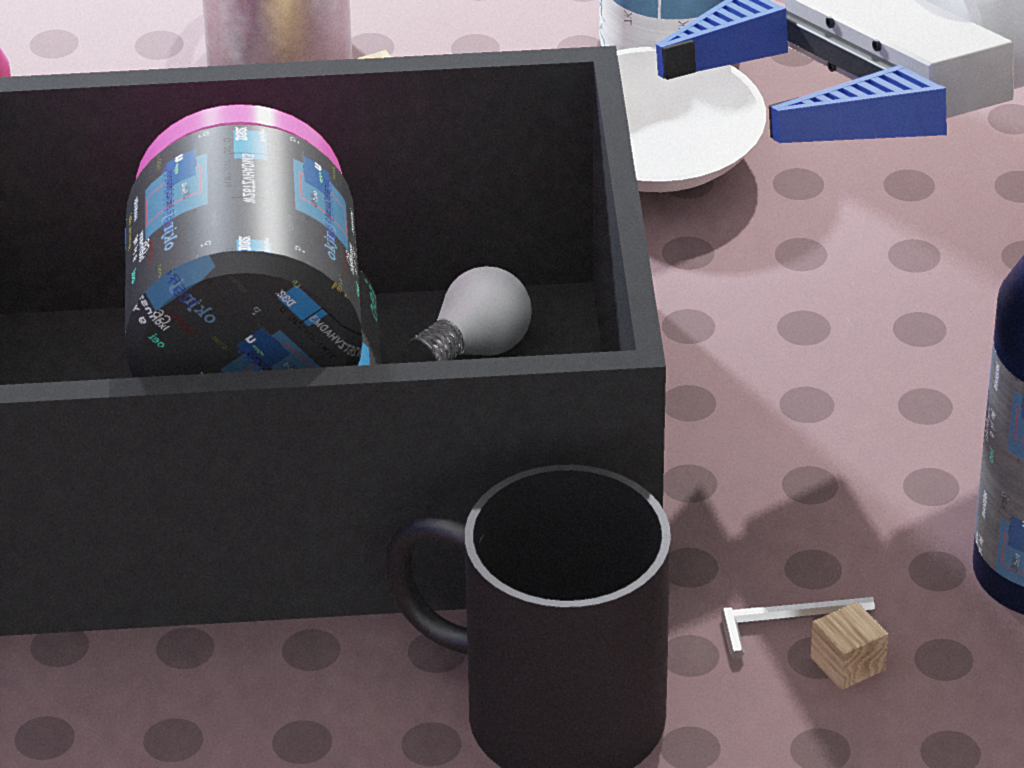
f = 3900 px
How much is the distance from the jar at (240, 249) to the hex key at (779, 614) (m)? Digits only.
0.26
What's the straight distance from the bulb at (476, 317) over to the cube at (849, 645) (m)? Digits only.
0.23
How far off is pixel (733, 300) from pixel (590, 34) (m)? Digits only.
0.20
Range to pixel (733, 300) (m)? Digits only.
1.66
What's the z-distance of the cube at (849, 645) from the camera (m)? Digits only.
1.47
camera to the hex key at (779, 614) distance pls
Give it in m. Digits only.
1.51
